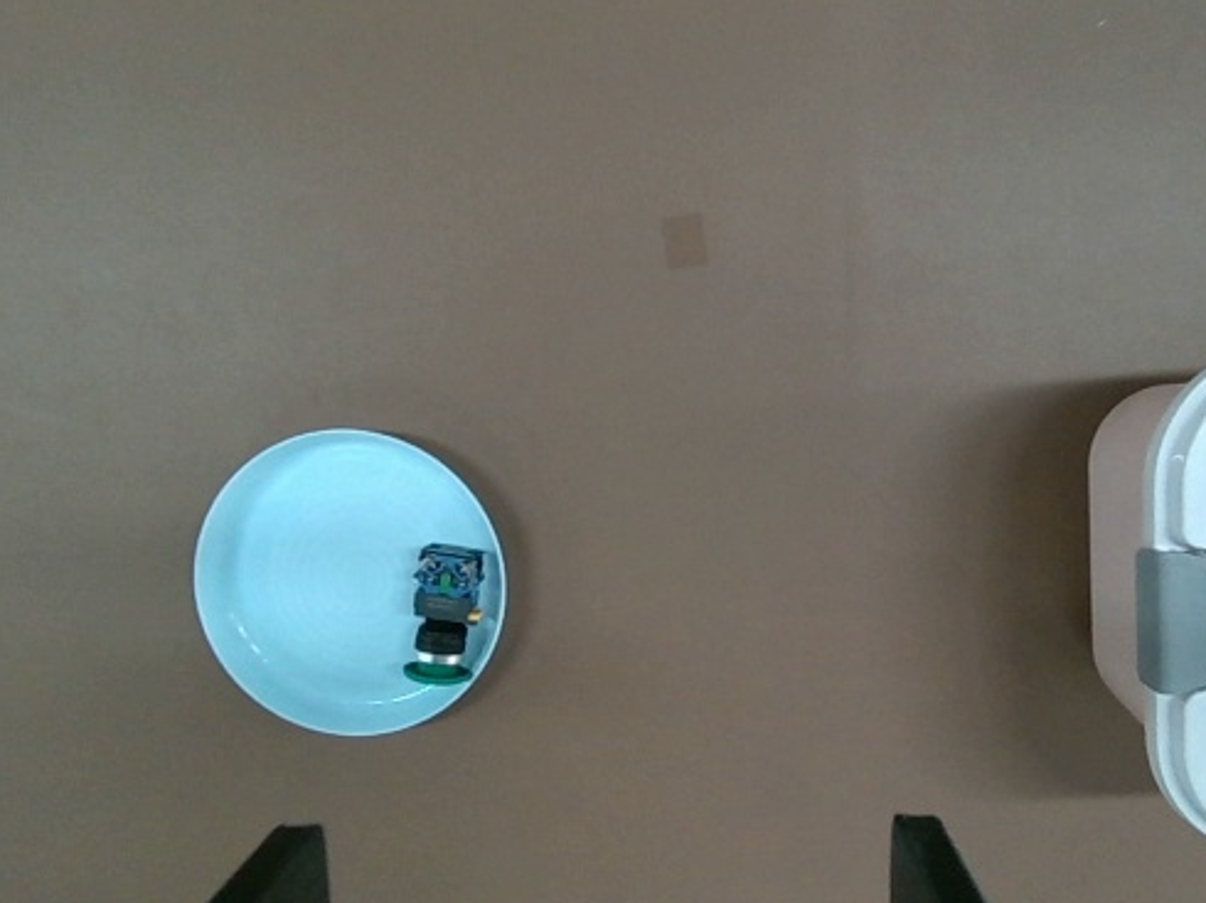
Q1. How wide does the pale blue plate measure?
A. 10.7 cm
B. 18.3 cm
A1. B. 18.3 cm

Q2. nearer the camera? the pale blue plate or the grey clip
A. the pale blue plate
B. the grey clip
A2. B. the grey clip

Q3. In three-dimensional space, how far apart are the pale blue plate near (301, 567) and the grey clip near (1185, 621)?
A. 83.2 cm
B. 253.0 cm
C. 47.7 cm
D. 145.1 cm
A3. C. 47.7 cm

